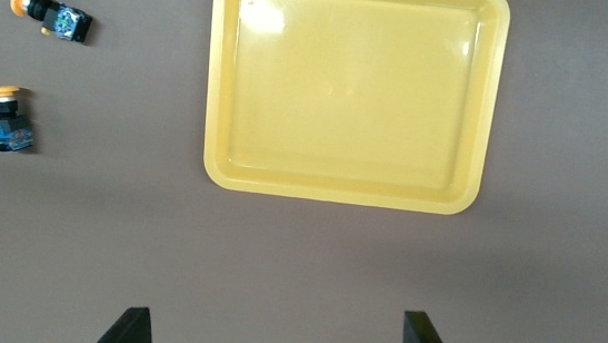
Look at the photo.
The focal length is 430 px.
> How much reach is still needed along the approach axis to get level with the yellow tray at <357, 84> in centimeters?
37.5cm forward.
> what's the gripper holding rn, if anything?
nothing, it's empty
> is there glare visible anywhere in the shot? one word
Yes
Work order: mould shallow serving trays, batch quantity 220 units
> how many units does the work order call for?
The work order calls for 220 units.
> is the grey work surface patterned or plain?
The grey surface is plain, with no printed pattern on it.
